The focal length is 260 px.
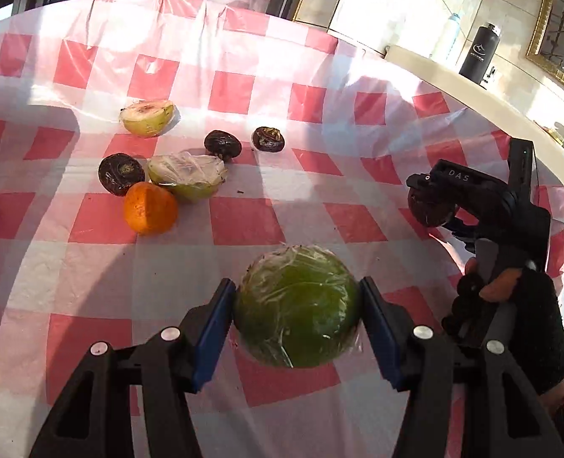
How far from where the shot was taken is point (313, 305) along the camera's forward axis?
0.092 metres

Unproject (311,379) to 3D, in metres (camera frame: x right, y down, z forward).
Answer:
(0.015, 0.085, 0.128)

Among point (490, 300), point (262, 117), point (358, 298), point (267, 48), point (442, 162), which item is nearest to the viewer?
point (358, 298)

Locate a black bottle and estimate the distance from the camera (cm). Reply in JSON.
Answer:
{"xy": [480, 54], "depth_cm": 38.0}

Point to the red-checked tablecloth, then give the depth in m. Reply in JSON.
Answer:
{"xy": [257, 220], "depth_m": 0.211}

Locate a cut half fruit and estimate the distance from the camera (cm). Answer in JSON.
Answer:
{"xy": [147, 117], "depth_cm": 22.5}

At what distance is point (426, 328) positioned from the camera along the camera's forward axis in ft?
0.245

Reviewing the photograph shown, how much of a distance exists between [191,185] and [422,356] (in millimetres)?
166

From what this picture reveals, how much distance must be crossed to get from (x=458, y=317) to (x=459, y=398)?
67mm

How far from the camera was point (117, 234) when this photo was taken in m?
0.158

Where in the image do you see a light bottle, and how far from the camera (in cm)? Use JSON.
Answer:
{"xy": [447, 37], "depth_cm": 42.2}

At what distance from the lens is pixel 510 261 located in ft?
0.467

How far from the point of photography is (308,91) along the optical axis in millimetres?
333

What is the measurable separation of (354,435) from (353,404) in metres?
0.020

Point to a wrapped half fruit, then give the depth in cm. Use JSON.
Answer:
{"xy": [188, 176], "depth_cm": 17.5}

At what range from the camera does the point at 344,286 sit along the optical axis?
3.98 inches

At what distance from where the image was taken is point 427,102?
13.50 inches

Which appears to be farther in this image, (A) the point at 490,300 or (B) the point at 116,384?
(A) the point at 490,300

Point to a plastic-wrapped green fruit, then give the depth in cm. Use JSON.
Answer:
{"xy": [297, 306], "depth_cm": 9.1}

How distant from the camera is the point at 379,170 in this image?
1.196ft

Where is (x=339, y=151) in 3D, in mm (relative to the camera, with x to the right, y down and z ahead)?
(84, -114, 363)

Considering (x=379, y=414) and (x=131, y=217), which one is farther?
(x=131, y=217)

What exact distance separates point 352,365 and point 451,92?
22.33 inches
